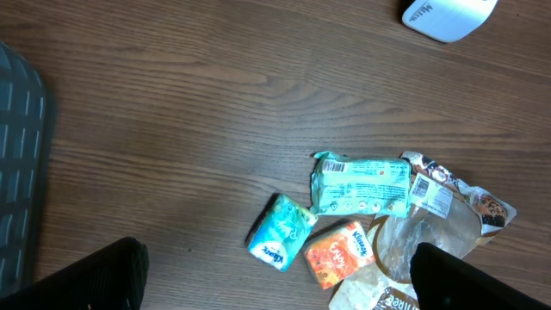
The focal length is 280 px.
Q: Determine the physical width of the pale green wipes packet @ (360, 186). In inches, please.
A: 2.5 inches.
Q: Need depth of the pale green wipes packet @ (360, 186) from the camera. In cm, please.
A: 33.1 centimetres.
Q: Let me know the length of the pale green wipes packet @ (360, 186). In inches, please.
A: 4.5 inches.
